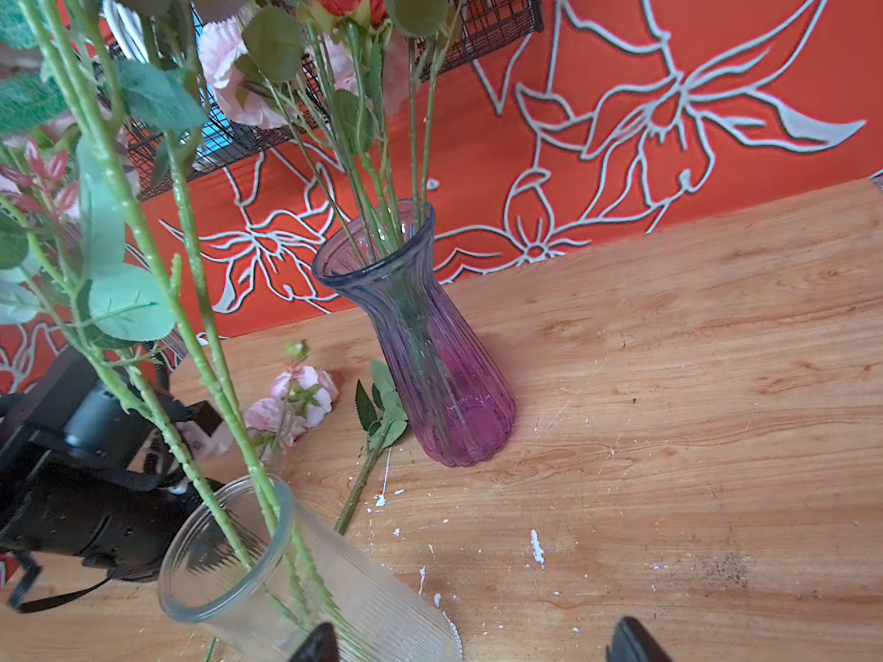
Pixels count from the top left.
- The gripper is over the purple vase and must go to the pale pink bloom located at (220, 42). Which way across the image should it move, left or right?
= left
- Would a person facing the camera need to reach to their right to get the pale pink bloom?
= yes
